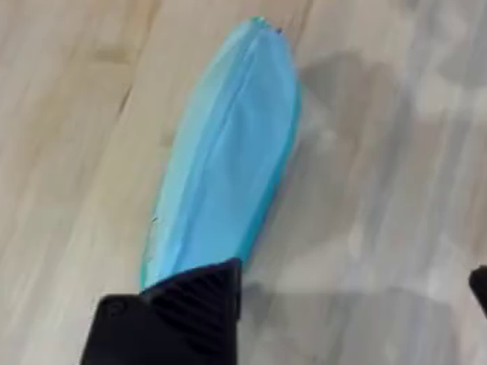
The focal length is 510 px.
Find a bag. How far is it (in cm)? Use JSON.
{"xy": [225, 150], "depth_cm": 36.8}
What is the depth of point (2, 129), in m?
0.47
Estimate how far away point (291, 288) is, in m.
0.42
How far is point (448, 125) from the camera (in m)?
0.44
